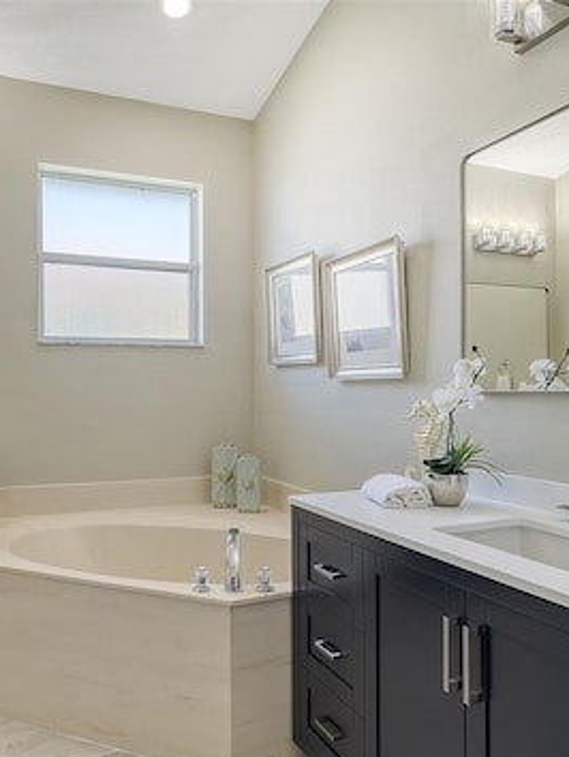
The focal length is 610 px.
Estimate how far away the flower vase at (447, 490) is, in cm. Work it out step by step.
Opposite edges: (425, 483), (468, 483)
Actual size ≈ 13.5 cm
Size in the image = 468 - 425 = 43 px
Depth = focal length * actual size / size in the image = 610 * 13.5 / 43 = 191.5 cm
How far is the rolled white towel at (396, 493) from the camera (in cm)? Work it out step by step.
Opposite edges: (360, 490), (428, 490)
Actual size ≈ 21.0 cm
Size in the image = 428 - 360 = 68 px
Depth = focal length * actual size / size in the image = 610 * 21.0 / 68 = 188.4 cm
